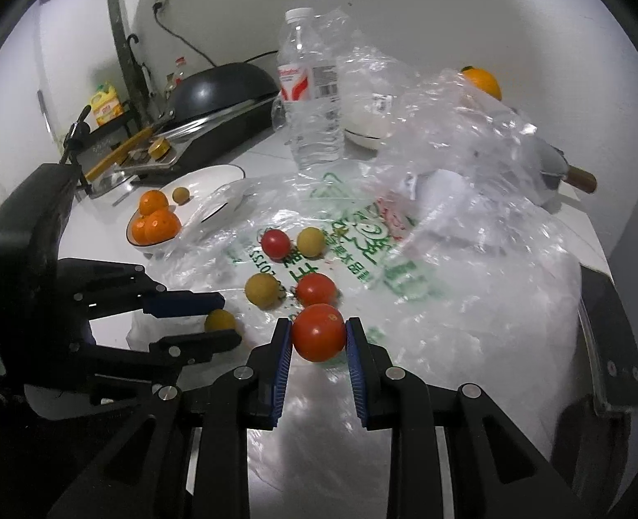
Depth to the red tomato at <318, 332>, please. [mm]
108 millimeters

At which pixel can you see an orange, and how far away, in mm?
<482, 81>, 287 millimeters

